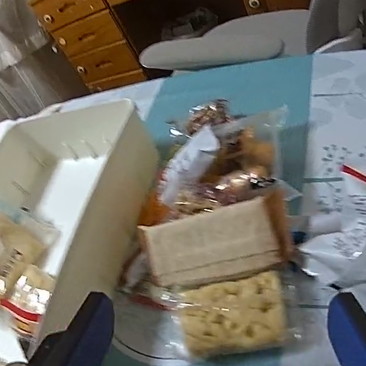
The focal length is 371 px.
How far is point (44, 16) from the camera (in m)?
1.24
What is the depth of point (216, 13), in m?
1.57
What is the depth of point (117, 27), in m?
1.27
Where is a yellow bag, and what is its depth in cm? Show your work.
Location: (238, 322)
Opposite edges: (181, 329), (286, 305)
Size in the image = √((286 - 181)² + (329 - 305)²) = 108 px
Actual size ≈ 8.4 cm
Depth = focal length · actual size / size in the image = 371 · 8.4 / 108 = 28.9 cm
